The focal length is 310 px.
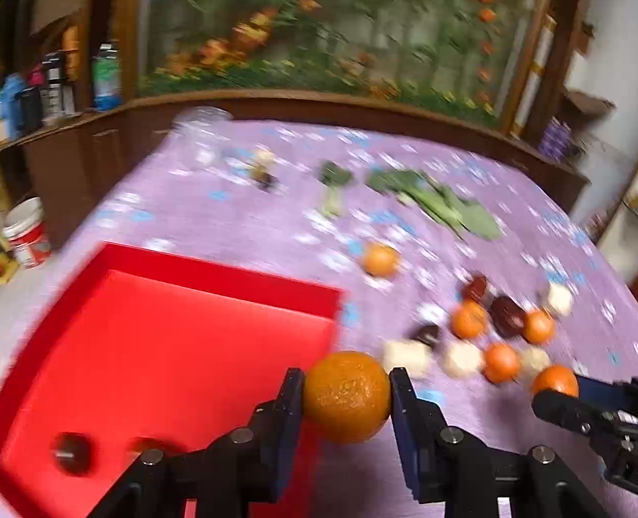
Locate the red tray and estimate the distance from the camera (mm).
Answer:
(173, 339), 209 mm

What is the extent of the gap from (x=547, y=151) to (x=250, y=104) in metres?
1.451

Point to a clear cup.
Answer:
(201, 132)

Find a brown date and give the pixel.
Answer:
[151, 444]

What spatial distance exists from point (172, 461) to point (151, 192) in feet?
1.297

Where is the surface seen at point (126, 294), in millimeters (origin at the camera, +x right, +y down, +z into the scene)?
(-174, 26, 236)

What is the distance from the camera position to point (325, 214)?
361mm

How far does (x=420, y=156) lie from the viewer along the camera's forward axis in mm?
602

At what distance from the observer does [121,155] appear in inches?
46.41

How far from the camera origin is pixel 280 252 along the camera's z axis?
11.85 inches

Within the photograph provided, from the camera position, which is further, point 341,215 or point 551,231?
point 551,231

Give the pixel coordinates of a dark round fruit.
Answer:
[71,452]

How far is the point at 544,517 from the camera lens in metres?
0.033

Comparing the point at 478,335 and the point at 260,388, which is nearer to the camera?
the point at 260,388

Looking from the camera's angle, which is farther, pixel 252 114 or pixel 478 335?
pixel 252 114

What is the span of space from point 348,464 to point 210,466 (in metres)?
0.125

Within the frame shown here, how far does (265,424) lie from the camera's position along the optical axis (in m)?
0.081

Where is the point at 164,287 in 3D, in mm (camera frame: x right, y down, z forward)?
(-138, 22, 247)

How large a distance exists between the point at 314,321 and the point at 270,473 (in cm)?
17.3

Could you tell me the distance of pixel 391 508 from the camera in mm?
131

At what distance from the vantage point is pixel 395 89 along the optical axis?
1209 mm
